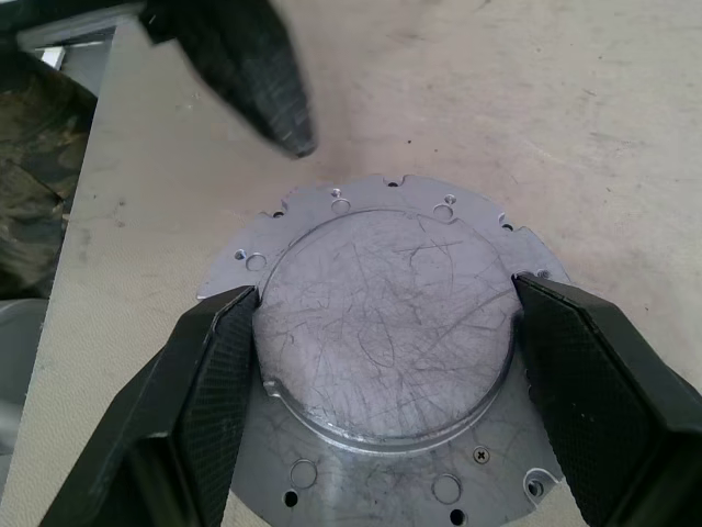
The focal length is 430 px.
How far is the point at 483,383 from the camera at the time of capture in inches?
3.41

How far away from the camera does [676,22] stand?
20.2 centimetres

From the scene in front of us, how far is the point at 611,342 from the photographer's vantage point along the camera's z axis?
6.6cm

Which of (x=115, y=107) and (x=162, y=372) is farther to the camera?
(x=115, y=107)

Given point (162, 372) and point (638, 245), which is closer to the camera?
point (162, 372)

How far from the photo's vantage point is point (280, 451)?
8.4cm

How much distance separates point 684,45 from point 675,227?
10.2 cm

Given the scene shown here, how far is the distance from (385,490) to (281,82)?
0.354 ft

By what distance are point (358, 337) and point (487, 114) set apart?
137mm

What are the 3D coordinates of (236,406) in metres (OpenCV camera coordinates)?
(-0.021, 0.027, 0.081)

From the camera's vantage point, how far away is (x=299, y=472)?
8.2cm

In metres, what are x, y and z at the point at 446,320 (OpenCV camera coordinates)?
(0.022, 0.012, 0.093)

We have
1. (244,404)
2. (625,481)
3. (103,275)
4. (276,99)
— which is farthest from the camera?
(103,275)

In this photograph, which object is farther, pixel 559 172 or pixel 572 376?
pixel 559 172

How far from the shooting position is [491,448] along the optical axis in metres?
0.083

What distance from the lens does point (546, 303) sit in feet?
0.267

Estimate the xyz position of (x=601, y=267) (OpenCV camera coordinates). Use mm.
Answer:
(89, 1, 150)

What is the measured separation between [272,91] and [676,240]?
14.7cm

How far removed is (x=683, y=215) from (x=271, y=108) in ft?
0.494

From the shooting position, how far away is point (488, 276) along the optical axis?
0.097 metres

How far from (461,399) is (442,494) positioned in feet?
0.058

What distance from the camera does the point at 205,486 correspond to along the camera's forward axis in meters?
0.065

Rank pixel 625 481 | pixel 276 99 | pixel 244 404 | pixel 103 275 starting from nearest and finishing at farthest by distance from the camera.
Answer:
pixel 625 481
pixel 244 404
pixel 276 99
pixel 103 275
